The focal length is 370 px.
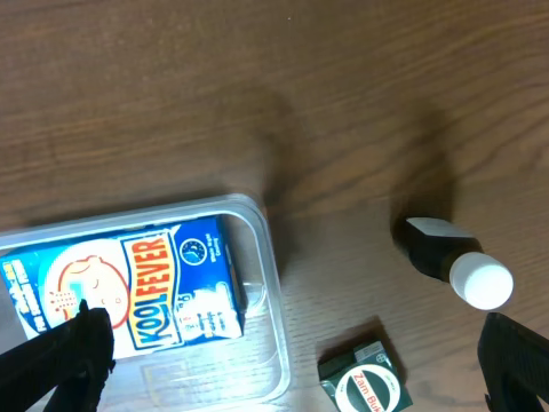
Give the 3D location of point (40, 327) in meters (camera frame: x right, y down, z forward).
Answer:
(-0.190, 0.099, 0.311)

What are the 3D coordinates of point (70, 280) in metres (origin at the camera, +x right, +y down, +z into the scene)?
(-0.161, 0.059, 0.301)

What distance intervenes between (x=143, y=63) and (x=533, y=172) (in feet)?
1.11

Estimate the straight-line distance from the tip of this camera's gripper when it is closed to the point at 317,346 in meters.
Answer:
0.27

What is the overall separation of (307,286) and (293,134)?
0.441 feet

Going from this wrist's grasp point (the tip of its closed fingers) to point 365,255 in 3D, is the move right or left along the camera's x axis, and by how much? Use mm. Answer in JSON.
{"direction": "right", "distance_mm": 76}

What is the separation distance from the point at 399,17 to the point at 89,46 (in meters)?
0.25

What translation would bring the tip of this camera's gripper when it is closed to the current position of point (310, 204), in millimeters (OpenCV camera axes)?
(26, -36, 223)

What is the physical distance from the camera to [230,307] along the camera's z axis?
303mm

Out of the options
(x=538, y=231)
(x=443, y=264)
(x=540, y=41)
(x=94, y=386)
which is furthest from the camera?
(x=538, y=231)

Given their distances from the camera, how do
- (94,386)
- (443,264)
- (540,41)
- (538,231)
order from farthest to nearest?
1. (538,231)
2. (540,41)
3. (443,264)
4. (94,386)

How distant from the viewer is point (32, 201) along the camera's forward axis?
0.33m

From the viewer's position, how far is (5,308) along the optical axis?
13.59 inches

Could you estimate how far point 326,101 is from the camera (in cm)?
30.1

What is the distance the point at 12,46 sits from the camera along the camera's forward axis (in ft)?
0.99

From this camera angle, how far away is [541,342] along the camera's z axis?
0.07 m

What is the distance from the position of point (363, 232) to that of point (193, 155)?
159 millimetres

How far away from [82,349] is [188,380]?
302 millimetres

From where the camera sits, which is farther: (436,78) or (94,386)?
(436,78)

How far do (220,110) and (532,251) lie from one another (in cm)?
30.0

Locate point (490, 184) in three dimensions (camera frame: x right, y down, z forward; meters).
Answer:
(0.186, -0.018, 0.309)

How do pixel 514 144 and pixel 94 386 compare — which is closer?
pixel 94 386

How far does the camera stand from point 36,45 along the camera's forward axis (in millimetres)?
301

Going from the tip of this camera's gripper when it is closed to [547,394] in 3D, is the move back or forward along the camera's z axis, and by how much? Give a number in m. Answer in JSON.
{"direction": "back", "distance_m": 0.027}

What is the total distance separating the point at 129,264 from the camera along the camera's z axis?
0.30 m

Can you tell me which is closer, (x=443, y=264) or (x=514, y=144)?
(x=443, y=264)

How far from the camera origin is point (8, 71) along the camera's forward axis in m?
0.30
